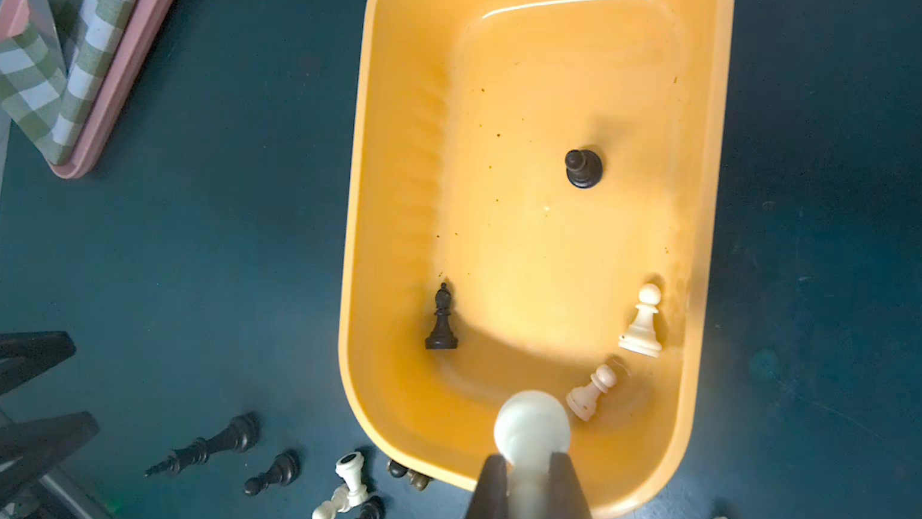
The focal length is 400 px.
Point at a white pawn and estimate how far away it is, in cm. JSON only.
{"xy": [637, 339], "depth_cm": 19.8}
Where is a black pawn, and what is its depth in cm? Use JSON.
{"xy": [285, 467], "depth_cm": 29.3}
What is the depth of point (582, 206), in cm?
22.8
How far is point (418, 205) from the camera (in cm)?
23.9
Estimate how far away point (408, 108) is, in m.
0.22
